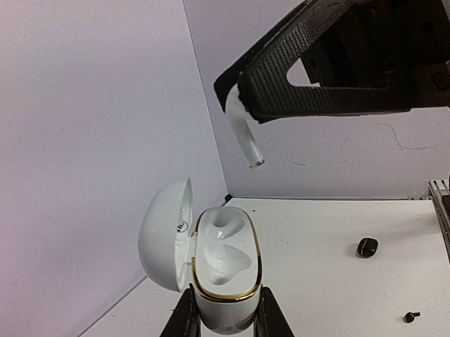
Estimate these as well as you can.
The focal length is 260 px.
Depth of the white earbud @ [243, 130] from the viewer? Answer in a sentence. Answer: The picture puts the white earbud @ [243, 130] at a depth of 9.3 cm.
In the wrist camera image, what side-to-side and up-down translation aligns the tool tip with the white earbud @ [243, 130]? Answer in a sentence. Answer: You point straight at the white earbud @ [243, 130] after moving 0.6 cm to the right and 5.9 cm up.
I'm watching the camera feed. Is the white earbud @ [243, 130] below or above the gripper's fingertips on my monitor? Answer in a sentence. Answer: In the camera image, the white earbud @ [243, 130] is above the gripper's fingertips.
